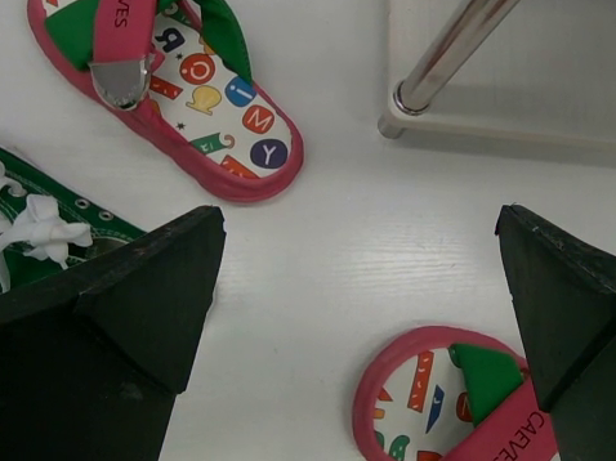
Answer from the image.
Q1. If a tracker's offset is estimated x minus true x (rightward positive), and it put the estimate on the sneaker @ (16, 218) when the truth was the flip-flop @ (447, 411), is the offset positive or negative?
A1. negative

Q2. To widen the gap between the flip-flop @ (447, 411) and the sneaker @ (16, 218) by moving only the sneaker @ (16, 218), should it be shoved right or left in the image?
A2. left

